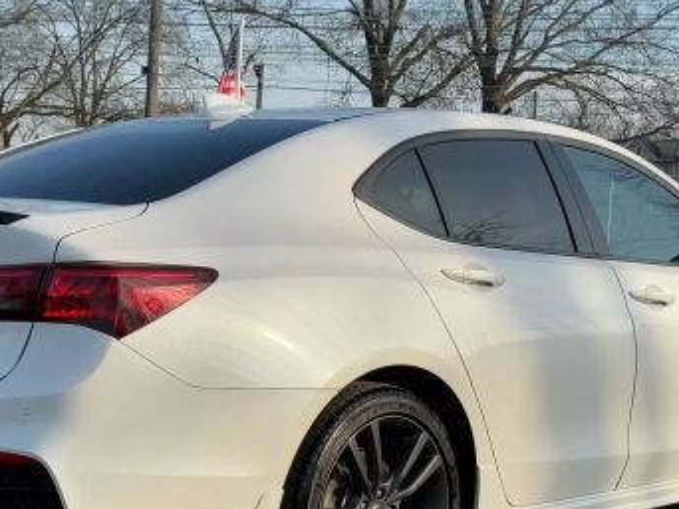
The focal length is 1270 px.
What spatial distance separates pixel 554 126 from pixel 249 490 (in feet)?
7.02

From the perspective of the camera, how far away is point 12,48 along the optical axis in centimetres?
4726

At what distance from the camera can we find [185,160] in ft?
12.9

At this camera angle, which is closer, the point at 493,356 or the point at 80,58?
the point at 493,356

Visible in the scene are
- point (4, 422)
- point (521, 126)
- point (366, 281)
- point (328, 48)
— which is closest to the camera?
point (4, 422)

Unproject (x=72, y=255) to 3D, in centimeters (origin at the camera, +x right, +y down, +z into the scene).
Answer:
(-69, 0, 326)

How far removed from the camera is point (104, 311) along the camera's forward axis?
3.22 meters

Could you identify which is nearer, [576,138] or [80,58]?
[576,138]

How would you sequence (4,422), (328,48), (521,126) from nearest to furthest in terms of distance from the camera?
(4,422) → (521,126) → (328,48)

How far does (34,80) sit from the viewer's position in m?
48.0

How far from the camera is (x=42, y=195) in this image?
383 cm

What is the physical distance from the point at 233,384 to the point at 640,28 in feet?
126

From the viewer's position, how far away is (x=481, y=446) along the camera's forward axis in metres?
4.01

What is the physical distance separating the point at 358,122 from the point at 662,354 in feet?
4.77

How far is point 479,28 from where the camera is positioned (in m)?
41.7

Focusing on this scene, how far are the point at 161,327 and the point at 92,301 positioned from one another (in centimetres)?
19

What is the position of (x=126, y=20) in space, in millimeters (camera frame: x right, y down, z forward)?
(-7904, -8623, 47311)

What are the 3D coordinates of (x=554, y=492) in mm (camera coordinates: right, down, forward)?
(729, 803, 4296)

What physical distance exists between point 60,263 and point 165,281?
275 mm

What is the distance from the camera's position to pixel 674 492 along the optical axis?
4813 millimetres

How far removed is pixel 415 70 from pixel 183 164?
1523 inches

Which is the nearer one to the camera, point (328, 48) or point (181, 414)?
point (181, 414)

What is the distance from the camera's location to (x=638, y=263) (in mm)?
4787
